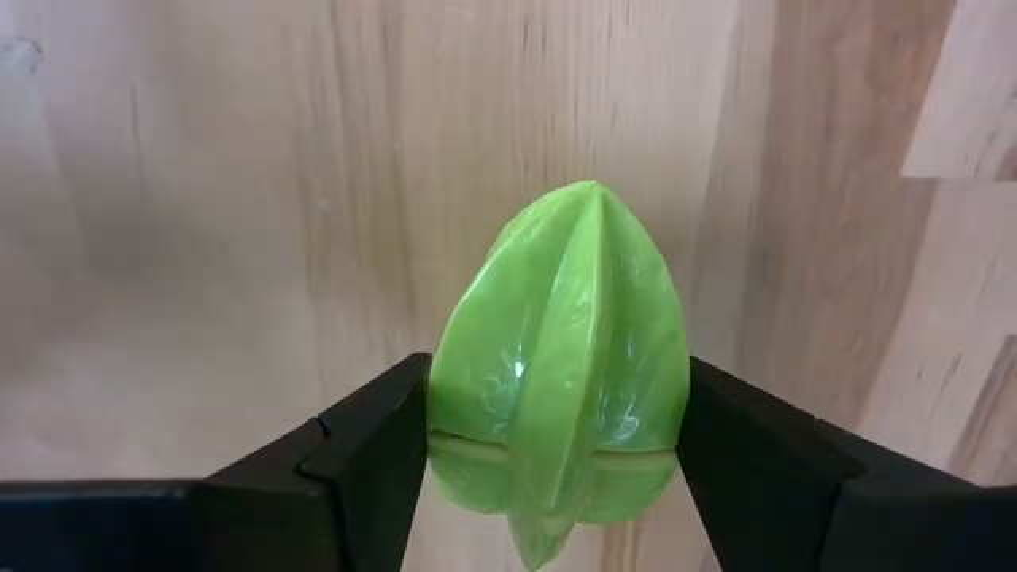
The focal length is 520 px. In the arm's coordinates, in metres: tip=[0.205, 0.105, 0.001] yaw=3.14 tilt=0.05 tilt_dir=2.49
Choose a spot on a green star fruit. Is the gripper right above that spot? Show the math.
Green star fruit: at (560, 364)
Spot straight below the gripper: (559, 380)
Error right in the picture: about -0.003 m
Error up in the picture: about 0.016 m
Picture right, in the arm's axes = (cos(yaw), sin(yaw)) = (cos(3.14), sin(3.14)) = (-1.000, 0.002)
Picture up, in the arm's axes = (-sin(yaw), cos(yaw)) = (-0.002, -1.000)
Move = error right * picture right + error up * picture up = -0.003 * (-1.000, 0.002) + 0.016 * (-0.002, -1.000) = (0.003, -0.016) m
Goal = tip + move = (0.205, 0.105) + (0.003, -0.016) = (0.208, 0.089) m
Length of the move = sqrt(0.003^2 + (-0.016)^2) = 0.016 m
Lined up (within 0.02 m)? 0.016 < 0.02, so yes
